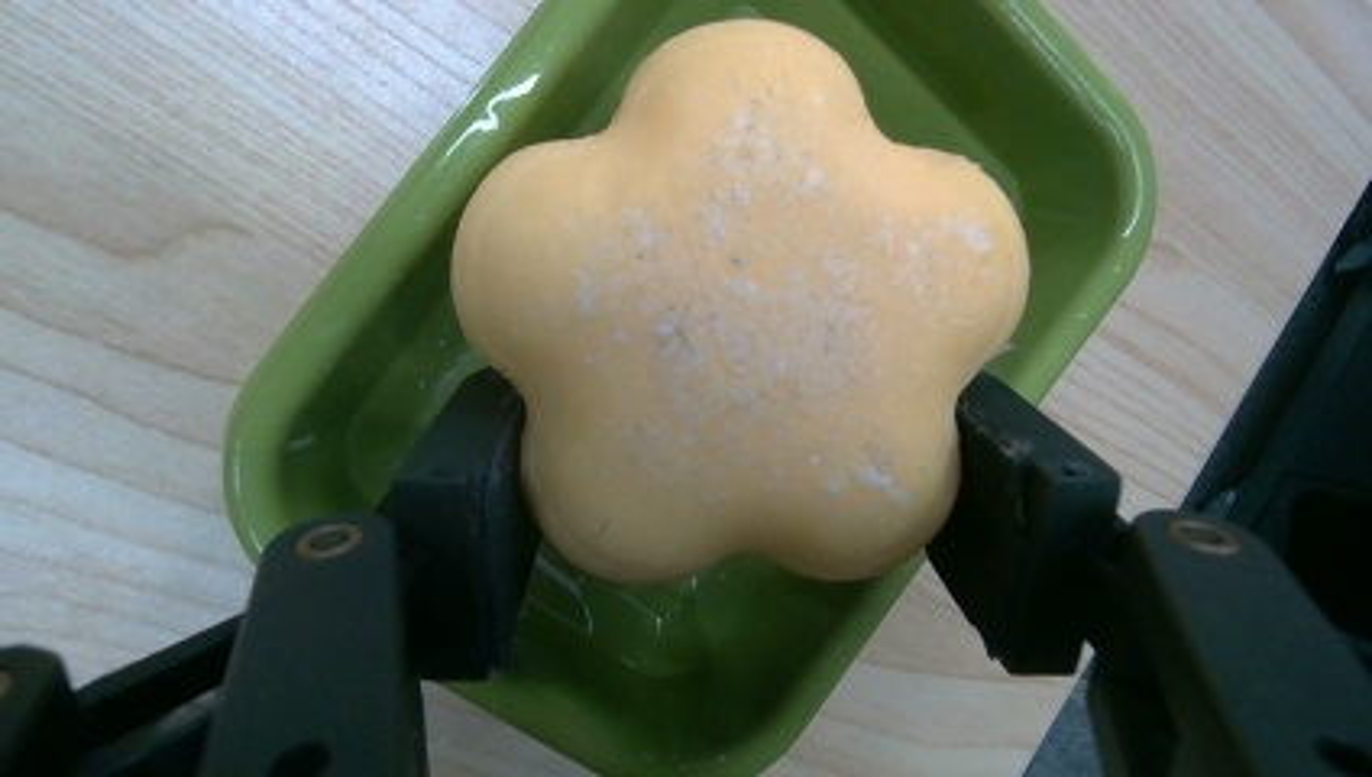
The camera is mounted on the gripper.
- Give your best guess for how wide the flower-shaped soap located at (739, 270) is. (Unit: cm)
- That'd be about 6.3 cm.
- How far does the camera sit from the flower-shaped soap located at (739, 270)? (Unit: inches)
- The depth is 2.8 in.
